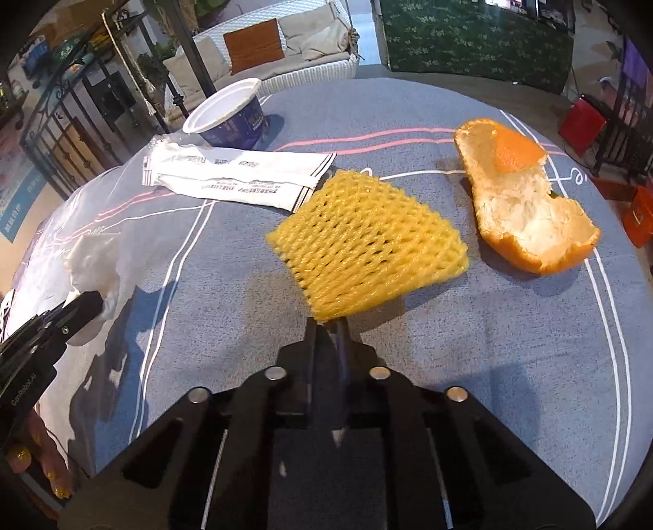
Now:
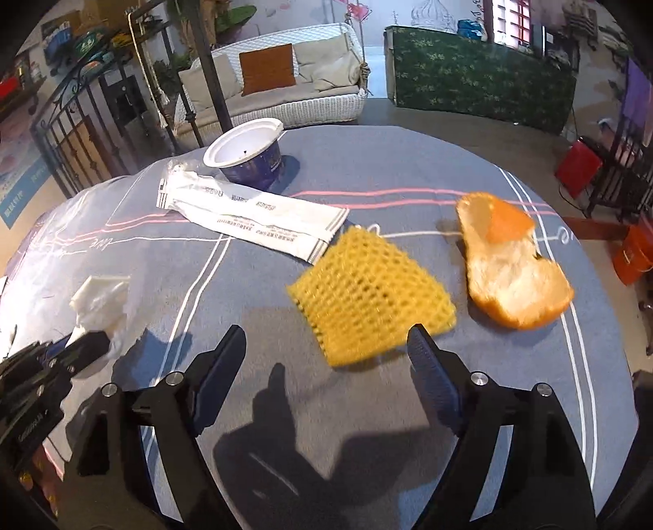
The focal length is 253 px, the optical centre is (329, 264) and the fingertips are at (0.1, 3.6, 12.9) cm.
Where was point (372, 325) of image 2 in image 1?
[367, 266]
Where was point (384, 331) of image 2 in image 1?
[382, 273]
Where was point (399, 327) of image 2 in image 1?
[400, 269]
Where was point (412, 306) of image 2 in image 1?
[414, 244]
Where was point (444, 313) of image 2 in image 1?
[453, 251]
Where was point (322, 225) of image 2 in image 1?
[306, 172]
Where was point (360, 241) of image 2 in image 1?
[349, 181]
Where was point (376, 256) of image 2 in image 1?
[368, 193]
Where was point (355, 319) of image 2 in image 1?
[346, 261]
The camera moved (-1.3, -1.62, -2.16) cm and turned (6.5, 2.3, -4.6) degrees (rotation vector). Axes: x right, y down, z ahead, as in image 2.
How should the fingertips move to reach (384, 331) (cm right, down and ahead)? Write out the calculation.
Same point in image 1: (382, 273)
Lens distortion: too large to triangulate
Estimated depth ≈ 13.7 cm
Right of the camera ≈ 3.1 cm
Down from the camera ≈ 3.8 cm
From the fingertips = (right, down, depth) − fingertips = (3.1, 3.8, 13.7) − (0.1, 3.6, 12.9) = (3.0, 0.2, 0.8) cm
Is that point where the fingertips would close? maybe
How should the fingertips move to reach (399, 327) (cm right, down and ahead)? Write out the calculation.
Same point in image 1: (400, 269)
Lens distortion: too large to triangulate
Estimated depth ≈ 13.7 cm
Right of the camera ≈ 4.0 cm
Down from the camera ≈ 3.6 cm
From the fingertips = (right, down, depth) − fingertips = (4.0, 3.6, 13.7) − (0.1, 3.6, 12.9) = (3.9, 0.0, 0.8) cm
Is that point where the fingertips would close? maybe
